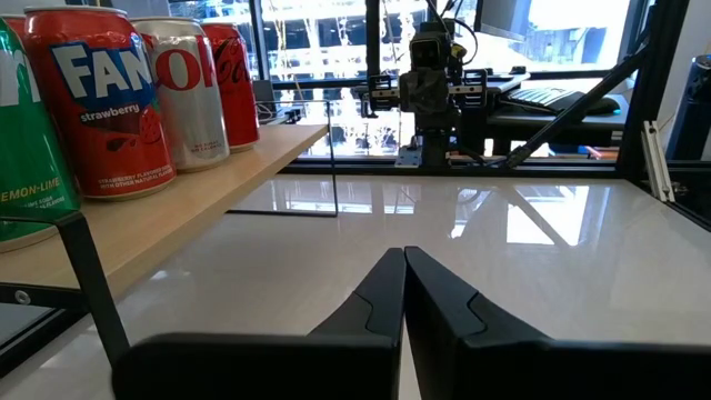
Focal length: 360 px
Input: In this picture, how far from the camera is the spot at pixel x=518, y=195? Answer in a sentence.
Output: Relative to the camera, the spot at pixel x=518, y=195 sits at a depth of 630 mm.
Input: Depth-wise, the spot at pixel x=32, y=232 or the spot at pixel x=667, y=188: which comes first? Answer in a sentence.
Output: Between the spot at pixel x=667, y=188 and the spot at pixel x=32, y=232, the nearer to the camera turns out to be the spot at pixel x=32, y=232.
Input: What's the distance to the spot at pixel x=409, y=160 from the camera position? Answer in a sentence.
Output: From where the picture was taken, the spot at pixel x=409, y=160 is about 790 mm away.
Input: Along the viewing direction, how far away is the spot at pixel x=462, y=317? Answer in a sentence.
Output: Looking through the camera, the spot at pixel x=462, y=317 is about 64 mm away.
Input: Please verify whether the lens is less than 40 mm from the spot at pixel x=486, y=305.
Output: No.
